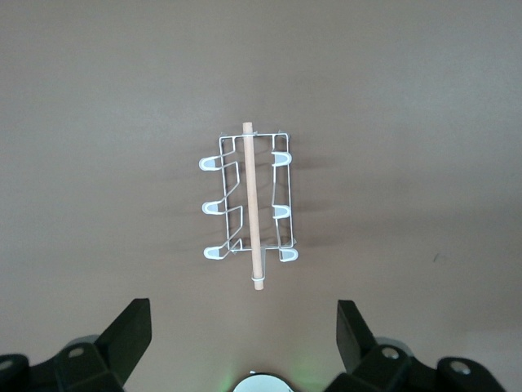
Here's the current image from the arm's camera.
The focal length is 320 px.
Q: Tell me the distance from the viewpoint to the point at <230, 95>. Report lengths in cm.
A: Around 60.4 cm.
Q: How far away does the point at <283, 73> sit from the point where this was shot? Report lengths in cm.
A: Around 59.5 cm.
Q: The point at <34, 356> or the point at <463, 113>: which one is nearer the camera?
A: The point at <463, 113>.
